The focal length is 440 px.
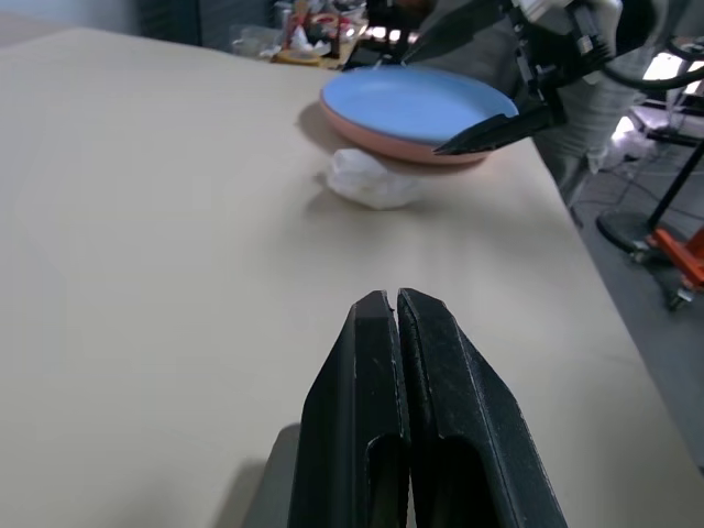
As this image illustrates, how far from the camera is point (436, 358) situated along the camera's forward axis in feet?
0.227

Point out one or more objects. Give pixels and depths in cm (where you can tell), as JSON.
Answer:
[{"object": "light blue plate", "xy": [419, 101]}, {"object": "pink plate", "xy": [385, 142], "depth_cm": 35.5}]

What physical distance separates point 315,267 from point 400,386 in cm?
19.1

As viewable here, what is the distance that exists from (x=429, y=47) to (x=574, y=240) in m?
0.174

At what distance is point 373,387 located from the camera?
0.208 ft

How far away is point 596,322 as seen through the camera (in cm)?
25.4

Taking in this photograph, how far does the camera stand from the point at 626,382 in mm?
222

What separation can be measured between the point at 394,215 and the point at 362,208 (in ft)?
0.076

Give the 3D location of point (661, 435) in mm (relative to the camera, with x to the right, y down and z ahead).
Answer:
(144, 79, 200)

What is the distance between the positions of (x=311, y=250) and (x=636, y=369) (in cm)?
19.2

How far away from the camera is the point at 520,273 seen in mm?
279

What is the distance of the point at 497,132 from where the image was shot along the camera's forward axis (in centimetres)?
28.1

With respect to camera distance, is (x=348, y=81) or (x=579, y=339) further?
(x=348, y=81)

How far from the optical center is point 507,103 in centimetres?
45.1

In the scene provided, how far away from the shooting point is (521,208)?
346 mm

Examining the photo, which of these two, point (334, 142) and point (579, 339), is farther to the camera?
point (334, 142)

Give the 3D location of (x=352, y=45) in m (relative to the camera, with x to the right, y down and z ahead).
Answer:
(0.001, -0.586, 1.141)

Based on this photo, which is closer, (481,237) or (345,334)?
(345,334)
